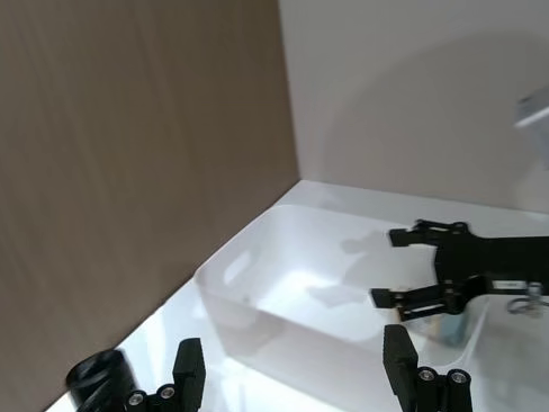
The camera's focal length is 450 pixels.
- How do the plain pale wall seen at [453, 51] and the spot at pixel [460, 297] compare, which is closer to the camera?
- The spot at pixel [460, 297].
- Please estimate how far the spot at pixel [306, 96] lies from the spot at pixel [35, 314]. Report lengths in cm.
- 57.7 cm.
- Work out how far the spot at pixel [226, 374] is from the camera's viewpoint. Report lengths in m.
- 0.527 m.
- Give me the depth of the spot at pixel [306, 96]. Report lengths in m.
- 0.836 m.
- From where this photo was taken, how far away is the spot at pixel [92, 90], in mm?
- 502 mm.
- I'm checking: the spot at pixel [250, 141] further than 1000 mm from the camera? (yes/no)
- No.
